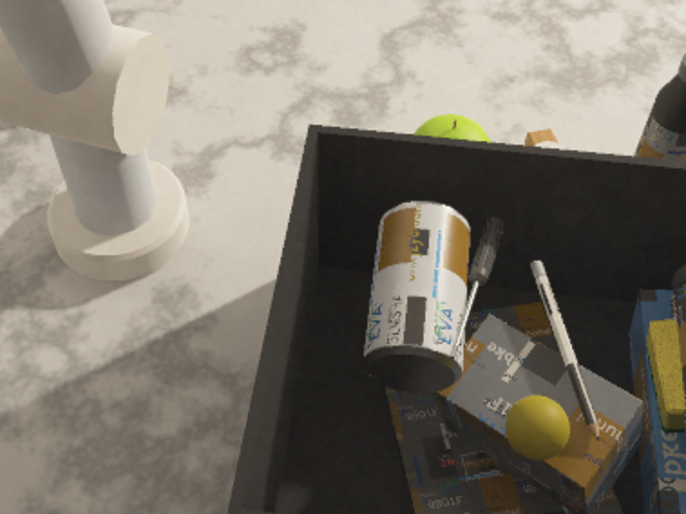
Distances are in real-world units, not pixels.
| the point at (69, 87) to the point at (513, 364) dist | 36.3cm |
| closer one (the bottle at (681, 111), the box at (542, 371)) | The box |
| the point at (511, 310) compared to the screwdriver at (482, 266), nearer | The screwdriver at (482, 266) |
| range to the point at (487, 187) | 69.1cm |
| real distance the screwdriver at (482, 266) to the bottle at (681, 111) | 25.8cm |
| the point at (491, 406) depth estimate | 62.1cm |
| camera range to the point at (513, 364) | 63.3cm |
